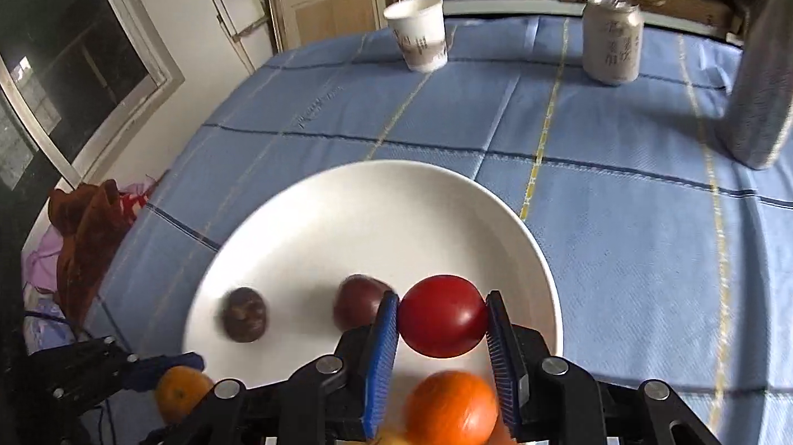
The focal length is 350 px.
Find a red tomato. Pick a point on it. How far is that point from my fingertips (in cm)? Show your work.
Where the fingertips would meet: pixel (446, 308), depth: about 12.9 cm
Red tomato: pixel (442, 317), depth: about 11.1 cm
Ahead = object depth - fingertip depth = 11.1 - 12.9 = -1.8 cm
Right of the fingertips: about -0.2 cm
Down from the fingertips: about -0.2 cm
Total distance = sqrt(ahead^2 + right^2 + down^2) = sqrt((-1.8)^2 + (-0.2)^2 + (-0.2)^2) = 1.8 cm
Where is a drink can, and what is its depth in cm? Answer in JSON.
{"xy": [612, 38], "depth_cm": 27.5}
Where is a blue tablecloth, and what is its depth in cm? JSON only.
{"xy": [637, 253], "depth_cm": 20.7}
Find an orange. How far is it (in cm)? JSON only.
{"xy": [453, 415], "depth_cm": 13.1}
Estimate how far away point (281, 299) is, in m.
0.232
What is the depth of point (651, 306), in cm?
18.3
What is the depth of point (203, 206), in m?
0.341
